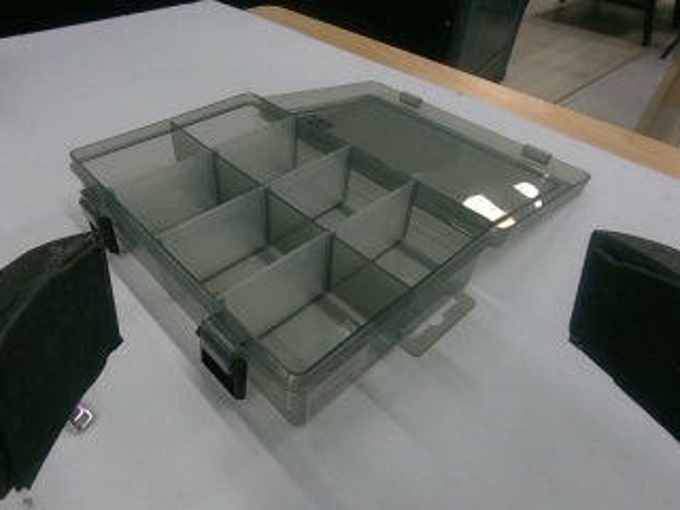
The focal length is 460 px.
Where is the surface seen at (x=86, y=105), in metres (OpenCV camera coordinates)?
(-0.212, -0.125, 0.370)

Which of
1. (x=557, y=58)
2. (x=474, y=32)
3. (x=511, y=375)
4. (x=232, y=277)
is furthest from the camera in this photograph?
(x=557, y=58)

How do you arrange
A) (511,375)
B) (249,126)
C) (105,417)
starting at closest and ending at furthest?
1. (105,417)
2. (511,375)
3. (249,126)

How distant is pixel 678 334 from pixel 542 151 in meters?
0.29

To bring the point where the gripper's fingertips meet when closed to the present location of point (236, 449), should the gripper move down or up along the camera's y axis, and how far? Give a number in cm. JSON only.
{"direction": "down", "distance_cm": 6.8}

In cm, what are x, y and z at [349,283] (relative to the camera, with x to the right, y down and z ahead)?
(0.4, 1.4, 22.2)

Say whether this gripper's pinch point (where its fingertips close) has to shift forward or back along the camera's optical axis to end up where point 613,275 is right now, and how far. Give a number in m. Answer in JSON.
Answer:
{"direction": "back", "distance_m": 0.030}

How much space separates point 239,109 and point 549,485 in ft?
0.90

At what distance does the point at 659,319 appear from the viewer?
0.07 metres

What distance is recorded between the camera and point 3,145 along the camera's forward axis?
0.32 meters

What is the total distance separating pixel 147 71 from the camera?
425 mm

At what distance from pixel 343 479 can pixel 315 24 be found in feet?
1.93

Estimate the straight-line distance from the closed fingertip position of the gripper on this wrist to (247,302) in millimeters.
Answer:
91

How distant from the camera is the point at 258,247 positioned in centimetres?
25.7

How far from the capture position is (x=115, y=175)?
270 millimetres

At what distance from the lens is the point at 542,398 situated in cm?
20.7

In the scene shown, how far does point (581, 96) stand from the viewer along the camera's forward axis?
211.0cm

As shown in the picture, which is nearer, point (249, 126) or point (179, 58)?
point (249, 126)

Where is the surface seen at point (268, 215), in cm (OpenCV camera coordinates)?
(-3.9, -2.1, 24.8)

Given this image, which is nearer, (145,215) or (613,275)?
(613,275)

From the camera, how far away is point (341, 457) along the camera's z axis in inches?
7.09

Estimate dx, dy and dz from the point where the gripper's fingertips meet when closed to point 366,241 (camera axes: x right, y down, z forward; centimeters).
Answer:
(1.2, -1.6, 13.1)

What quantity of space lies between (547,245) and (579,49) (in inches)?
107.68

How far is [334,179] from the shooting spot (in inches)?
10.92

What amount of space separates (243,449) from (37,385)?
0.428ft

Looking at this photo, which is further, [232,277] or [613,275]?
[232,277]

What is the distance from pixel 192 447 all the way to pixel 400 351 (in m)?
0.10
